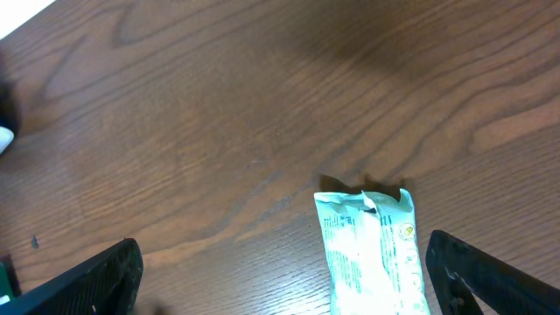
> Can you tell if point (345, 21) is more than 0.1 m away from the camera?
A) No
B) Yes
B
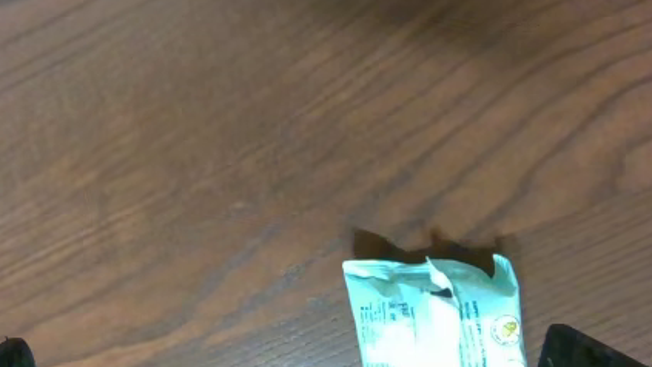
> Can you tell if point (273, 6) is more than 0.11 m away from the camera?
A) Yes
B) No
A
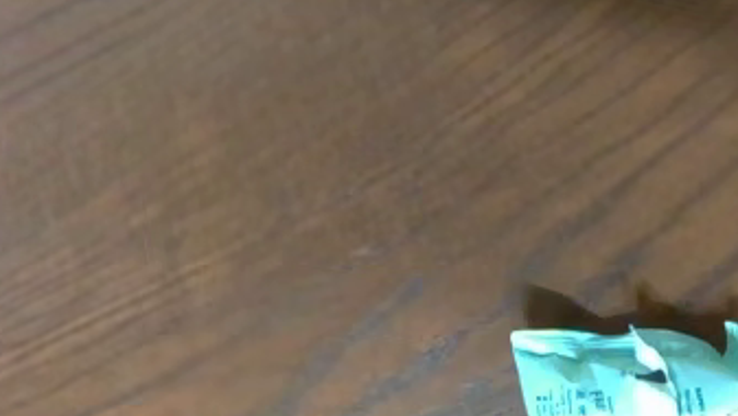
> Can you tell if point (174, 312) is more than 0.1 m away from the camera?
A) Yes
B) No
A
